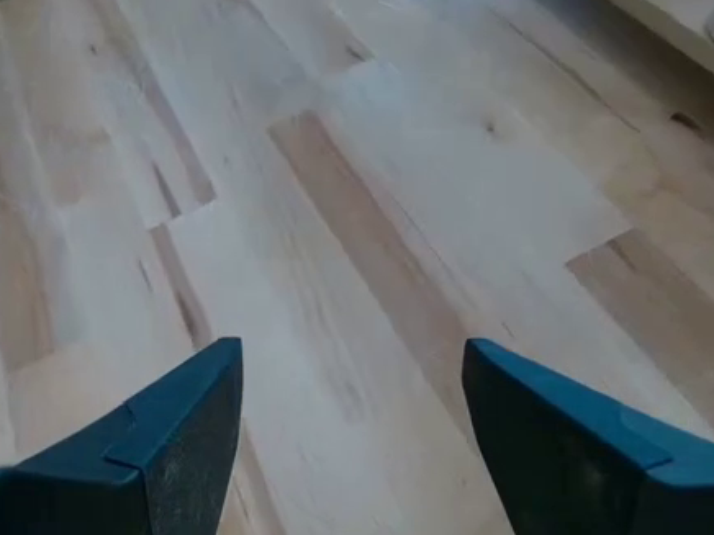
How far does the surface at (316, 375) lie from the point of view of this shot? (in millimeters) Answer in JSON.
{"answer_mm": 239}
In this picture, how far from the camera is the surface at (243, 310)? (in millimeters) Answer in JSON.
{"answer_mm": 256}
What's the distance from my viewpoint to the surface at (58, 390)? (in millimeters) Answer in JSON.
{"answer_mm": 237}
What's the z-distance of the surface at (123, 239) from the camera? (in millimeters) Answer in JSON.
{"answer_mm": 279}
